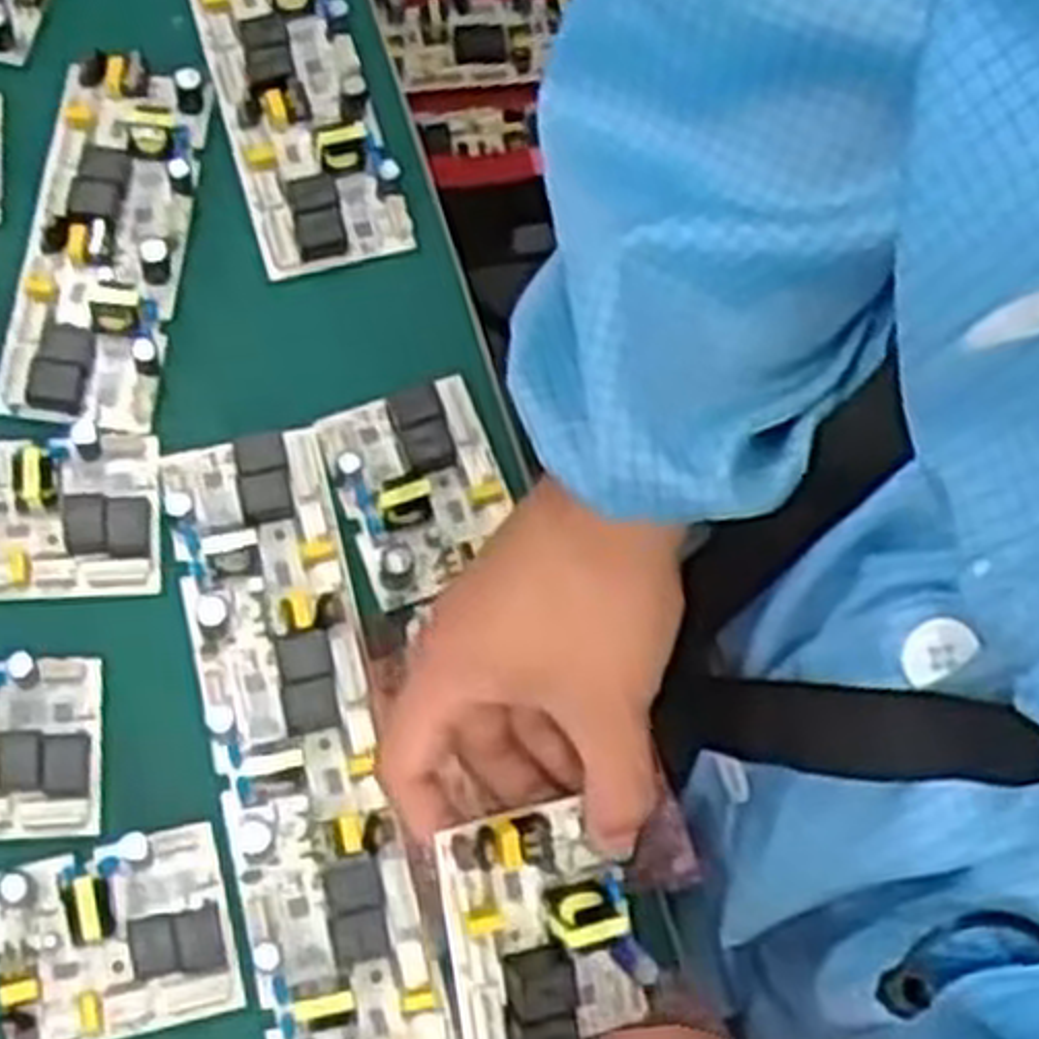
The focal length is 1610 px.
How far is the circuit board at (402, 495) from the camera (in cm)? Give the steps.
Edges: (345, 410), (422, 609)
True size ~ 8.1 cm
Size in pixels = sqrt((422 - 345)**2 + (609 - 410)**2) = 213 px
Distance from the camera = focal length * true size / size in pixels = 1610 * 8.1 / 213 = 61.2 cm
